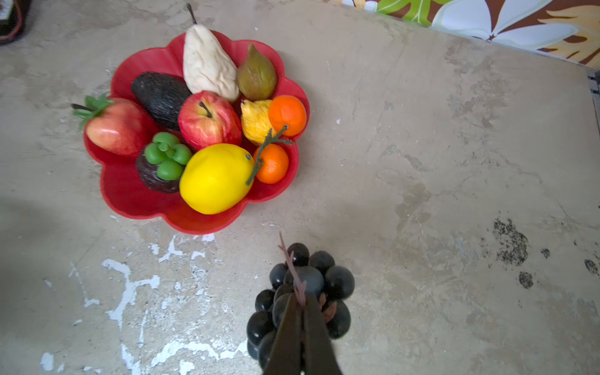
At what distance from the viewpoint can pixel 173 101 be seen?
25.2 centimetres

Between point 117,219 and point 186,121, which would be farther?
point 117,219

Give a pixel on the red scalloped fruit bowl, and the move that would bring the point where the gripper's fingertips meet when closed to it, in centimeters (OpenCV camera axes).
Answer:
[130, 194], offset (-18.6, -4.2, 13.8)

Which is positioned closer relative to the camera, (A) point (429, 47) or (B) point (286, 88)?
(B) point (286, 88)

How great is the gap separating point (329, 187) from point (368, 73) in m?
0.198

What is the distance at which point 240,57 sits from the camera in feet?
0.949

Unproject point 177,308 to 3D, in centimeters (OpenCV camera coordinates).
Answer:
(-13.8, 12.9, 23.8)

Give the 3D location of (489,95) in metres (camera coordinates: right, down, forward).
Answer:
(0.312, -0.141, 0.346)

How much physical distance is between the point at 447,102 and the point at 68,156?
55.4 centimetres

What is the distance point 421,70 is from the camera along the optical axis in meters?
0.353

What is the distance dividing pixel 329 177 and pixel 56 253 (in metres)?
0.340

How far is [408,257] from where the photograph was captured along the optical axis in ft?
0.874

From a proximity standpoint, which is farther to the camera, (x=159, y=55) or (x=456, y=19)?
(x=456, y=19)

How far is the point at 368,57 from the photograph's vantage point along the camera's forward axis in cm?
35.6

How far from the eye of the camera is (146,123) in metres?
0.247

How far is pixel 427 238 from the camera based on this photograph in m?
0.274

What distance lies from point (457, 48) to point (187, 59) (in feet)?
1.436

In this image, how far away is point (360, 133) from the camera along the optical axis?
312 millimetres
